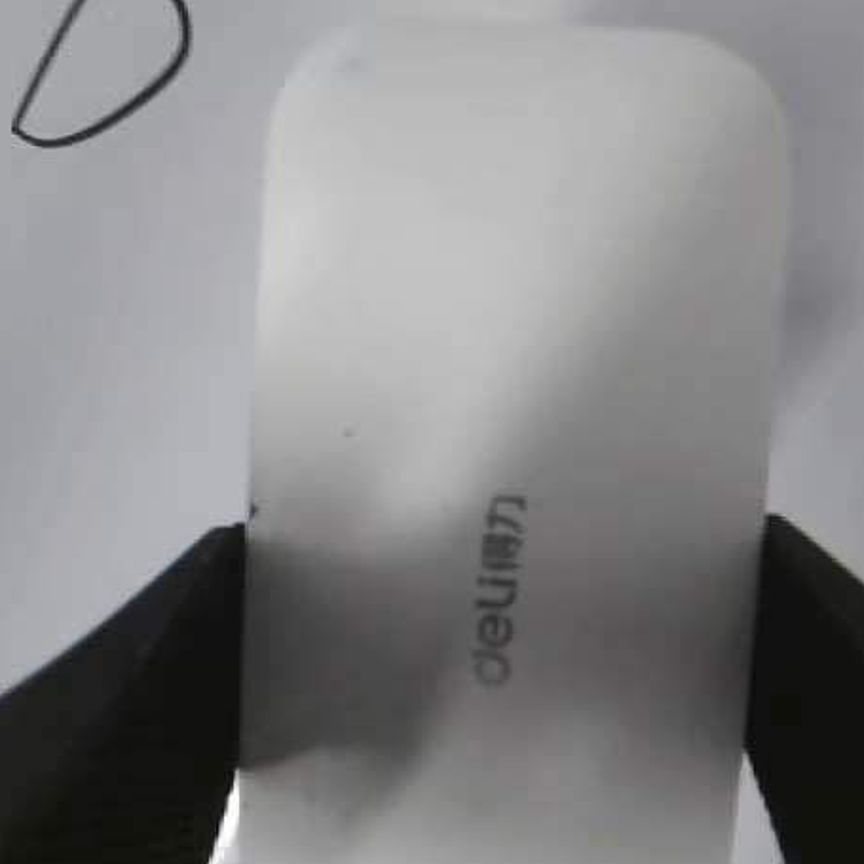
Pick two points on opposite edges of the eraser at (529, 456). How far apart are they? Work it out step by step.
True span: about 5.9 cm
Endpoints: (252, 444), (766, 467)
Span in the image = sqrt((766 - 252)^2 + (467 - 444)^2) = 515 px
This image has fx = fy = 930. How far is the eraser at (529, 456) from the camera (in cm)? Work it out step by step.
Depth = focal length * true span / span in the image = 930 * 5.9 / 515 = 10.7 cm
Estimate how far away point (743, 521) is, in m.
0.107
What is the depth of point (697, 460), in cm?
10.6
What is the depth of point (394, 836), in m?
0.107
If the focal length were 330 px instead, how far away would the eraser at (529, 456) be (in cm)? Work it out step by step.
Depth = focal length * true span / span in the image = 330 * 5.9 / 515 = 3.8 cm
